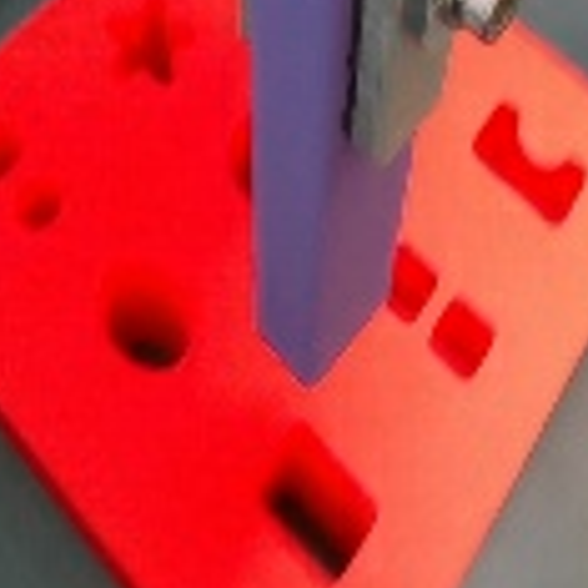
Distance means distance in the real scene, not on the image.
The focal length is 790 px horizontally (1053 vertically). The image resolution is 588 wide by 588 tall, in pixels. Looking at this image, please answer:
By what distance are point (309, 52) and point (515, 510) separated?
224mm

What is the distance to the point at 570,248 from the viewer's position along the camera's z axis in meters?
0.298

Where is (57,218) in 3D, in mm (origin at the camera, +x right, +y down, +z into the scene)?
(-91, -22, 302)

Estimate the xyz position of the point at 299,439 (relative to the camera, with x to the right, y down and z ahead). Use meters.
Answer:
(0.002, 0.037, 0.271)

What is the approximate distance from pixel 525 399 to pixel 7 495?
19.1 centimetres

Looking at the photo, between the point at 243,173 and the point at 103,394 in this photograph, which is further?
the point at 243,173

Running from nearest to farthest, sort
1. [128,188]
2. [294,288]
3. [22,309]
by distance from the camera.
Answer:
1. [294,288]
2. [22,309]
3. [128,188]

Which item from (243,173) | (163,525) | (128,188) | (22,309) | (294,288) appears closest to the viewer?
(294,288)

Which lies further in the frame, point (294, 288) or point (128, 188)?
point (128, 188)

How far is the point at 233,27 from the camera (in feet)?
1.064

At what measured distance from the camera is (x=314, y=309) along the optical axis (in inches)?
6.93

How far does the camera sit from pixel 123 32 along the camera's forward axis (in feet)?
1.068

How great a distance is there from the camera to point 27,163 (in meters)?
0.293

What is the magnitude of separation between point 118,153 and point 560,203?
0.583 feet

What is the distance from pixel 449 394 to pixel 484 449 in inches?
0.70

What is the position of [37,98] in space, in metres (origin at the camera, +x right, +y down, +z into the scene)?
(-0.101, -0.058, 0.304)

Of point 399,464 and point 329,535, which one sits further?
point 329,535

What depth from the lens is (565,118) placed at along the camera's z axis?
32.1 cm

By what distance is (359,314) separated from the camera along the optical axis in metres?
0.199

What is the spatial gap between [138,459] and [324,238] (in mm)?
122

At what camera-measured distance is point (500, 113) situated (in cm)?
32.5

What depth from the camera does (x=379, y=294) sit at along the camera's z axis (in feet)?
0.672

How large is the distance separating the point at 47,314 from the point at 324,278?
13.7 cm
